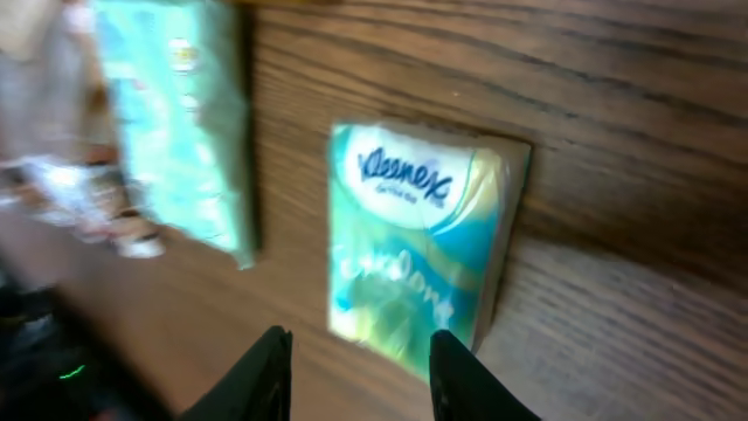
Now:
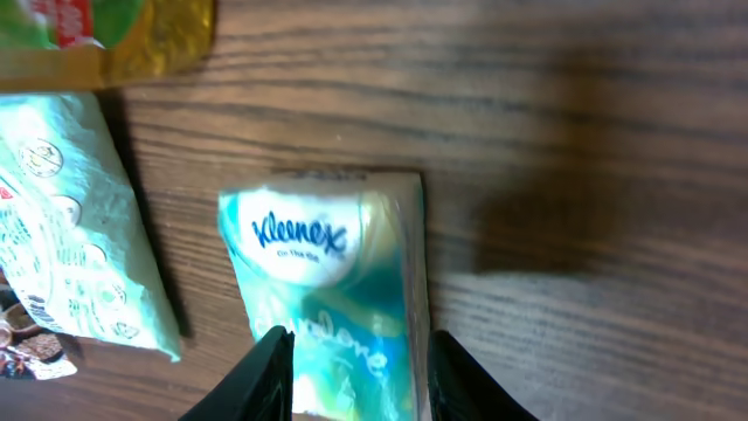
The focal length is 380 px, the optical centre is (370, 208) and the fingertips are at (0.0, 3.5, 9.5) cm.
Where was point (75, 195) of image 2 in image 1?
[200, 98]
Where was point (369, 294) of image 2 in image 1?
[456, 245]
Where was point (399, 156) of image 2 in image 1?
[513, 124]
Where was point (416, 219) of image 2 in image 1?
[517, 188]
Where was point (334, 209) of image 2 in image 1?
[445, 158]
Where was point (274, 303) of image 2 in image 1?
[359, 233]
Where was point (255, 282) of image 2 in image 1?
[347, 210]
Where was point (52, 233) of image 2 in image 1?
[173, 129]
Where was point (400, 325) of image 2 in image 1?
[476, 281]
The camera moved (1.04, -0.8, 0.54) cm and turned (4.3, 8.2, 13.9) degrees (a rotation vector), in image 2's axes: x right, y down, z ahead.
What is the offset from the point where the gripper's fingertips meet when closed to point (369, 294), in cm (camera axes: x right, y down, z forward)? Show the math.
Match in image 1: (456, 245)
Lens distortion: small
Without the rotation = (456, 245) rotated by (-4.3, -8.2, -13.9) degrees = (411, 258)
Disparity in x = 411 - 369 = 42 px
Pixels from centre = 411 - 370 = 41 px
Depth = (focal length * move right - pixels from centre * move ahead) / disparity = (380 * 1.04 - 41 * 0.54) / 42 = (395.2 - 22.14) / 42 = 373.06 / 42 = 8.9 cm
Right of the camera = (x - centre x) * depth / focal length = (369 - 370) * 8.9 / 380 = 0.0 cm
Down from the camera = (y - centre y) * depth / focal length = (294 - 208) * 8.9 / 380 = 2.0 cm
From the fingertips = (right, down, depth) - fingertips = (0.0, 2.0, 8.9) - (0.0, 3.5, 9.5) = (0.0, -1.5, -0.6) cm
Would the fingertips close on that exact spot? maybe
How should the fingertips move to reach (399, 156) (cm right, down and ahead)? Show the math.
Match in image 1: (513, 124)
Lens distortion: small
Without the rotation = (513, 124) rotated by (-4.3, -8.2, -13.9) degrees = (433, 132)
Disparity in x = 433 - 399 = 34 px
Pixels from centre = 433 - 370 = 63 px
Depth = (focal length * move right - pixels from centre * move ahead) / disparity = (380 * 1.04 - 63 * 0.54) / 34 = (395.2 - 34.02) / 34 = 361.18 / 34 = 10.6 cm
Right of the camera = (x - centre x) * depth / focal length = (399 - 370) * 10.6 / 380 = 0.8 cm
Down from the camera = (y - centre y) * depth / focal length = (156 - 208) * 10.6 / 380 = -1.5 cm
From the fingertips = (right, down, depth) - fingertips = (0.8, -1.5, 10.6) - (0.0, 3.5, 9.5) = (0.8, -5.0, 1.1) cm
Would the fingertips close on that exact spot? no
